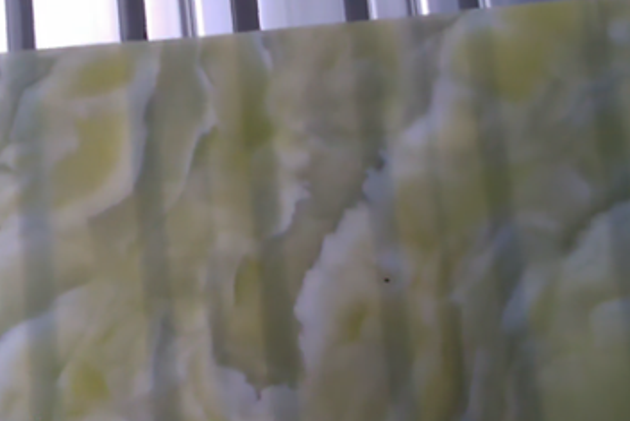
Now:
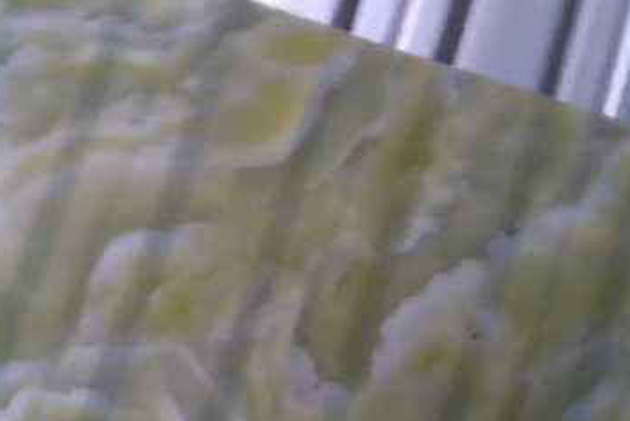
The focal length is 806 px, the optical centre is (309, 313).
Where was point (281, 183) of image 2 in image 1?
[138, 215]
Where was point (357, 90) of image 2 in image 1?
[172, 94]
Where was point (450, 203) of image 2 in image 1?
[309, 162]
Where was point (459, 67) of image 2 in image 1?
[263, 28]
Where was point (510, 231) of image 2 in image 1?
[378, 164]
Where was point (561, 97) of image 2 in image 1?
[373, 16]
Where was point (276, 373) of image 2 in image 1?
[213, 400]
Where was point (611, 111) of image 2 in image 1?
[425, 9]
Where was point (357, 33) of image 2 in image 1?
[152, 37]
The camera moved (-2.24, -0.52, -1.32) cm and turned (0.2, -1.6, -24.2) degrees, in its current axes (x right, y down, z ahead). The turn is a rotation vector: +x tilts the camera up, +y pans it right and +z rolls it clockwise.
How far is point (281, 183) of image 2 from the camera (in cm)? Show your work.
In image 1: (138, 215)
Lens distortion: small
Corrected for the turn = (138, 215) rotated by (-0.2, 1.6, 24.2) degrees = (215, 162)
Parallax in x = 215 − 281 = -66 px
Pixels from centre = 215 − 309 = -94 px
Depth = (focal length × move right − pixels from centre × move ahead) / parallax = (806 × (-2.24) − (-94) × (-1.32)) / (-66) = (-1805.44 − 124.08) / (-66) = -1929.52 / (-66) = 29.2 cm
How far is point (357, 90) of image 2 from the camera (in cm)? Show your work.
In image 1: (172, 94)
Lens distortion: small
Corrected for the turn = (172, 94) rotated by (-0.2, 1.6, 24.2) degrees = (295, 65)
Parallax in x = 295 − 357 = -62 px
Pixels from centre = 295 − 309 = -14 px
Depth = (focal length × move right − pixels from centre × move ahead) / parallax = (806 × (-2.24) − (-14) × (-1.32)) / (-62) = (-1805.44 − 18.48) / (-62) = -1823.92 / (-62) = 29.4 cm
